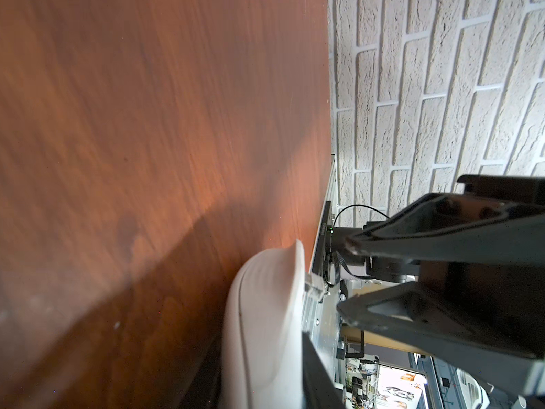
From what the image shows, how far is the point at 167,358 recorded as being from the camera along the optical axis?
71 millimetres

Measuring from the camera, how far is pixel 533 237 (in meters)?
0.103

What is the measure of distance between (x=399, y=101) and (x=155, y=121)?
0.627m

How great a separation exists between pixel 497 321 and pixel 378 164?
57.9cm

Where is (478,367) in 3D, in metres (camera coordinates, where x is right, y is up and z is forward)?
(0.098, -0.072, 0.113)

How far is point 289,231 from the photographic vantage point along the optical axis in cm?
20.4

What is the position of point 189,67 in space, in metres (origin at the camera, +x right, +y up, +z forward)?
(-0.028, 0.043, 0.078)

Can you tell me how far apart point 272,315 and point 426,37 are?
0.621 metres

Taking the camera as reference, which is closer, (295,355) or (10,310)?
(10,310)

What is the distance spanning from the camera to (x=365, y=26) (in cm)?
49.9

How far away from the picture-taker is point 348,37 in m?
0.514

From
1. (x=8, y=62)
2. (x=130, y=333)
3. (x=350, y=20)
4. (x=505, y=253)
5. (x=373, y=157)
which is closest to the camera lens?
(x=8, y=62)

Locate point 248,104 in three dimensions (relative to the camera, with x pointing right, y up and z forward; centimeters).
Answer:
(-1.3, 4.9, 12.1)

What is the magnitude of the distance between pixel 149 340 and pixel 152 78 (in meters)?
0.070

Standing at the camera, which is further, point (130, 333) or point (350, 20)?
point (350, 20)

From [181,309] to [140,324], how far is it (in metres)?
0.016

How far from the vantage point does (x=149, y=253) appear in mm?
64

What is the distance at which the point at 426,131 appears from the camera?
1.908ft

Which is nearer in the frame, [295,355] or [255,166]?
[295,355]

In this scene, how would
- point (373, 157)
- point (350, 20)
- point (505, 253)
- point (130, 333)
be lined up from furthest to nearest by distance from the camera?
point (373, 157), point (350, 20), point (505, 253), point (130, 333)

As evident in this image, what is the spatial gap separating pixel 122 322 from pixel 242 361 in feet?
0.108

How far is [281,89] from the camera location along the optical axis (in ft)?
0.564

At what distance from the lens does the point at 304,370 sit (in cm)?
7.2
